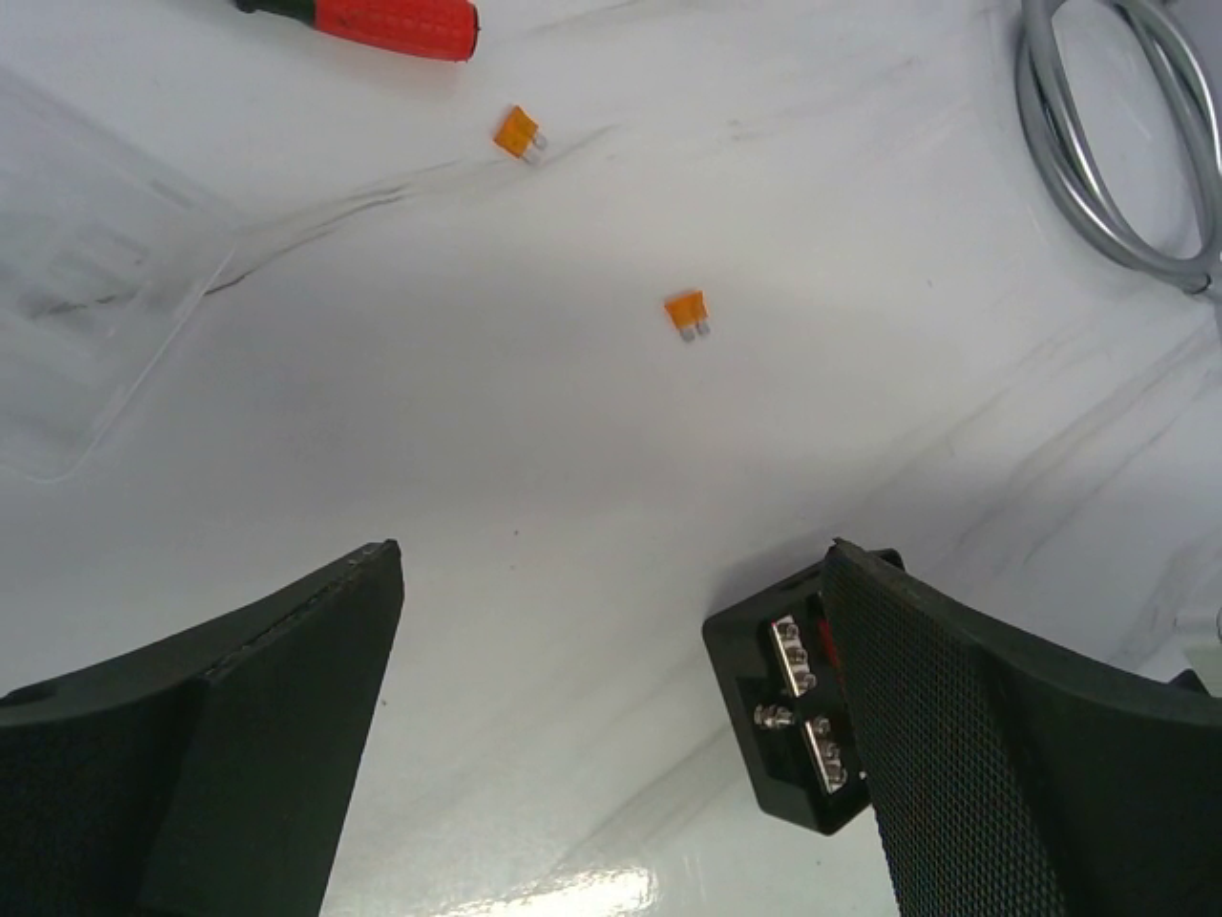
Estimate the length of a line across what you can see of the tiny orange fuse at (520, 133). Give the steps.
True size ≈ 1.9 cm
Edges: (502, 122), (543, 149)
Size in the image = √((543 − 502)² + (149 − 122)²) = 49 px
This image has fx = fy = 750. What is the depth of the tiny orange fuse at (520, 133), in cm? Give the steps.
Depth = focal length × true size ÷ size in the image = 750 × 1.9 ÷ 49 = 29.1 cm
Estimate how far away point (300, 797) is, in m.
0.104
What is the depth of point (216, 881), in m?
0.084
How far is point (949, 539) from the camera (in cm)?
38.3
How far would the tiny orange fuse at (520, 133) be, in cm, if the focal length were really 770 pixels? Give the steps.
Depth = focal length × true size ÷ size in the image = 770 × 1.9 ÷ 49 = 29.9 cm
